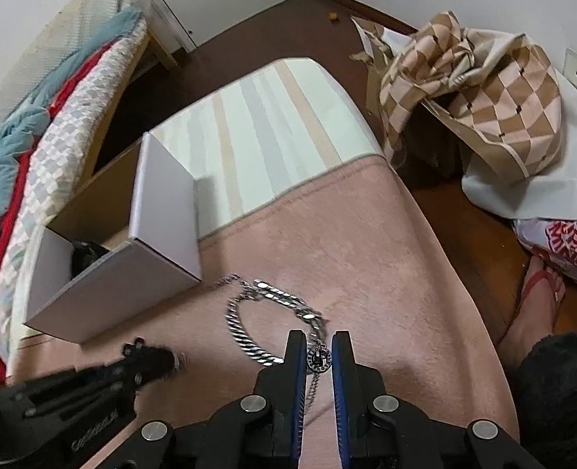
Depth to pixel (90, 432), please. Use millimetres.

99 mm

Let me check the distance from pixel (445, 143) to pixel (320, 294). Use millimetres.

541 mm

What's the distance to pixel (87, 425) from the camera position? Use millimetres.

99 mm

Need the closer of pixel (445, 143) and pixel (320, 294) to the camera.

pixel (320, 294)

In three-dimensional space, how far apart are pixel (215, 238) and pixel (87, 425)? Use millimetres.

173 mm

In terms of distance to the camera, which is greater: pixel (553, 286) or pixel (172, 419)?

pixel (553, 286)

How much distance separates the camera from pixel (215, 238)? Use millimetres.

252 mm

How distant is pixel (172, 419) from pixel (553, 286)? Use millimetres.

597 mm

